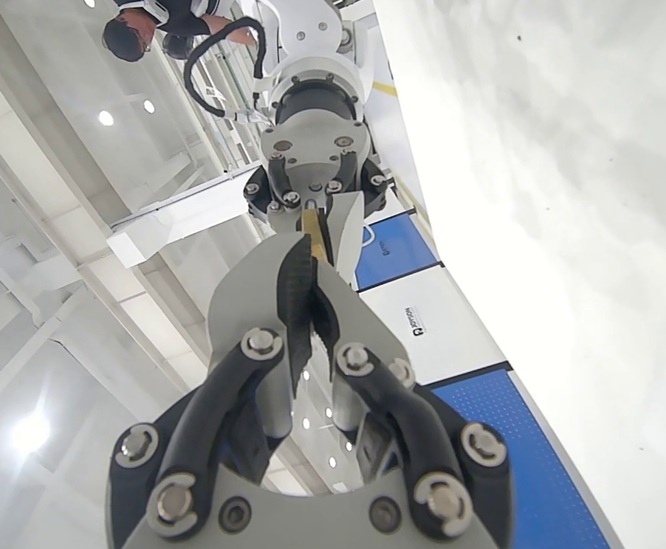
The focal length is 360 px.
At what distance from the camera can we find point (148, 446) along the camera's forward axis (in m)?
0.071

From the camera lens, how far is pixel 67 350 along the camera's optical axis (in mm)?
3061

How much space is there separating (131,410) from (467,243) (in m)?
4.129

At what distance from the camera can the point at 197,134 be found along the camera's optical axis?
17.407 feet

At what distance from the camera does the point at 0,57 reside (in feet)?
9.518

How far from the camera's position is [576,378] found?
1.044ft

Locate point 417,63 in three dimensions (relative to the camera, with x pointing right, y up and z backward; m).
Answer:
(0.110, 0.273, -0.447)

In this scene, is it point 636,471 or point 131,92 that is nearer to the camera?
point 636,471

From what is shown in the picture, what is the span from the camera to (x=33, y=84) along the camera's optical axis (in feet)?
10.510

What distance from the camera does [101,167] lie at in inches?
156.31

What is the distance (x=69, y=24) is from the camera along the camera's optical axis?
11.760 ft

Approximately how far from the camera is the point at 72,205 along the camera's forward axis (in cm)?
324.8

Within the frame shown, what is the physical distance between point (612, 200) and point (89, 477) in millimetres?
3994

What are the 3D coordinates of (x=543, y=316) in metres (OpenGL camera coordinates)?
(0.207, -0.042, -0.349)

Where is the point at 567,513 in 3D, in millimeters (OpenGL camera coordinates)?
(1226, -1247, -1806)

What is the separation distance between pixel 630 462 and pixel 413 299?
331.4 centimetres

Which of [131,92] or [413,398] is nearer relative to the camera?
[413,398]

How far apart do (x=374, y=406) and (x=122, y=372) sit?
170.66 inches

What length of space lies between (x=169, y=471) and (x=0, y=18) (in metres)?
4.913

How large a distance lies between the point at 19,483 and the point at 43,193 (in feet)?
8.125

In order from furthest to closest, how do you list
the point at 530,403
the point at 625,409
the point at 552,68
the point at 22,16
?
the point at 22,16
the point at 530,403
the point at 625,409
the point at 552,68

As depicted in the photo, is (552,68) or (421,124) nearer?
(552,68)

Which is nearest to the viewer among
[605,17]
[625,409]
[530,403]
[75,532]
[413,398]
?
[413,398]
